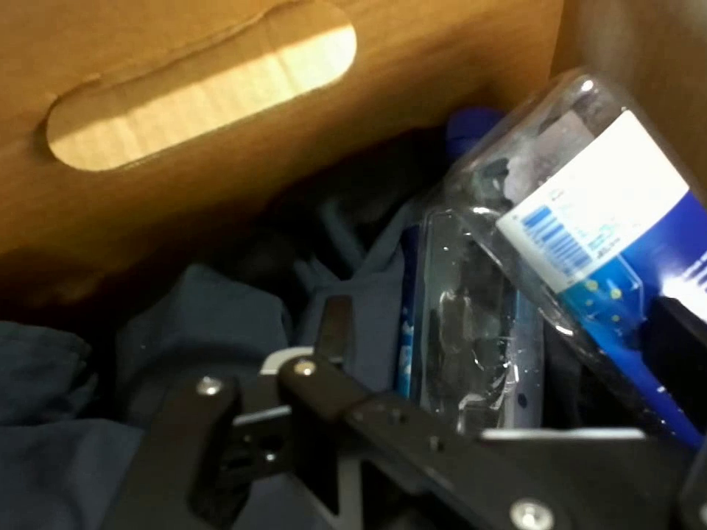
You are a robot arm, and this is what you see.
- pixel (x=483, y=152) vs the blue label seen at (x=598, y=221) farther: pixel (x=483, y=152)
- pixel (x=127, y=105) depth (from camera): 18 cm
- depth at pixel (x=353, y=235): 23 cm
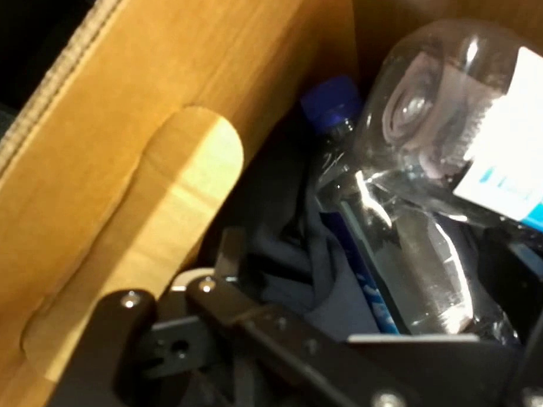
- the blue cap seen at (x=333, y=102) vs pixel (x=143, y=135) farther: the blue cap seen at (x=333, y=102)
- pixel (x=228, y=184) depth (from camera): 15 cm
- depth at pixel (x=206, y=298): 11 cm
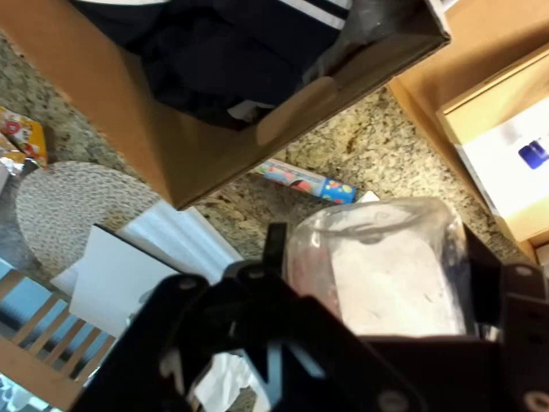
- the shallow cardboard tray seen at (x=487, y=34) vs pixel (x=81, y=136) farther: pixel (x=81, y=136)
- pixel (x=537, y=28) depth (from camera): 48 cm
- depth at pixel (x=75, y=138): 64 cm
